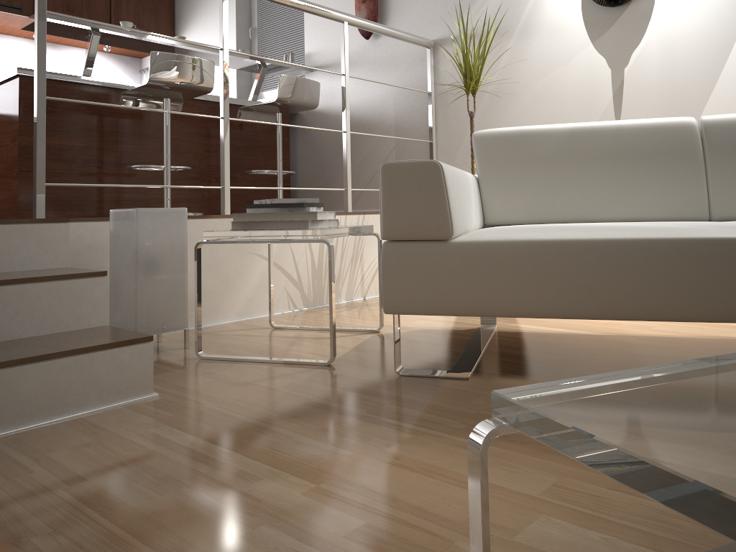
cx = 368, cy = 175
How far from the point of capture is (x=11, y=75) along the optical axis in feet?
10.8

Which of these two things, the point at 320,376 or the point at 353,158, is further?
the point at 353,158

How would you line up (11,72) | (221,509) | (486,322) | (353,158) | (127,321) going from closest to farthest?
(221,509) → (127,321) → (486,322) → (11,72) → (353,158)

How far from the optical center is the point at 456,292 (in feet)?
5.05

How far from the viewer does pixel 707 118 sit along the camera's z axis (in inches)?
79.8

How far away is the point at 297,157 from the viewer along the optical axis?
4.69m

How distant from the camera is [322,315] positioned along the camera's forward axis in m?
2.76

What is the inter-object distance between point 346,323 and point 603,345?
3.25ft

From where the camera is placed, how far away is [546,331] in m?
2.29

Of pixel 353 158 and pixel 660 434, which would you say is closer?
pixel 660 434

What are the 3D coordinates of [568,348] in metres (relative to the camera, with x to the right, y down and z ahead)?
(0.64, 0.55, 2.00)

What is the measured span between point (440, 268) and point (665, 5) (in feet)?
7.01

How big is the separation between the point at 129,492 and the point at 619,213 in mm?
1589

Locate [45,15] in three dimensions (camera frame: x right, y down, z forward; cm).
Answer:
(-111, -55, 217)

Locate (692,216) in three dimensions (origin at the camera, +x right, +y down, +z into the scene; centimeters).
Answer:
(100, 13, 194)

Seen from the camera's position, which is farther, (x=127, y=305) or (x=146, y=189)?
(x=146, y=189)

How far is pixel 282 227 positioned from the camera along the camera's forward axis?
6.52ft

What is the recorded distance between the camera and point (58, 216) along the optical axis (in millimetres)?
3387

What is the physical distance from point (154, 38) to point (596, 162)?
8.79 feet

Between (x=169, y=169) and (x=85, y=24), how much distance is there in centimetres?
90

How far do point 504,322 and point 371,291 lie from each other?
3.17 ft

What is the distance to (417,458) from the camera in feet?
3.74

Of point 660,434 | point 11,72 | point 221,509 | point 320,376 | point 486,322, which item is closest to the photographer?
point 660,434
